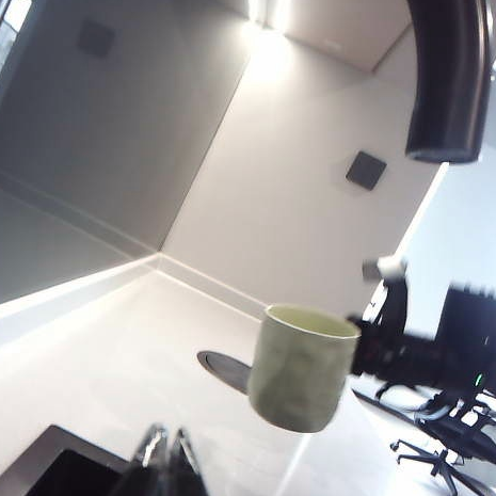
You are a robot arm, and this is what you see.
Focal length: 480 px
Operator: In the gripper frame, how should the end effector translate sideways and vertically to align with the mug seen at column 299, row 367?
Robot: right: 7.6 centimeters, down: 20.3 centimeters
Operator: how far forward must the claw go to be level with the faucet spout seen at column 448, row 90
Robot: 9.7 centimeters
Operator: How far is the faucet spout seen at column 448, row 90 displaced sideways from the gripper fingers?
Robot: right: 8.2 centimeters
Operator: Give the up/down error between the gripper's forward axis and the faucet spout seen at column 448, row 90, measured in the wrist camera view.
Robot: up: 4.9 centimeters
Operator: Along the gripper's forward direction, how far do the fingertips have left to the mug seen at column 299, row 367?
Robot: 24.5 centimeters
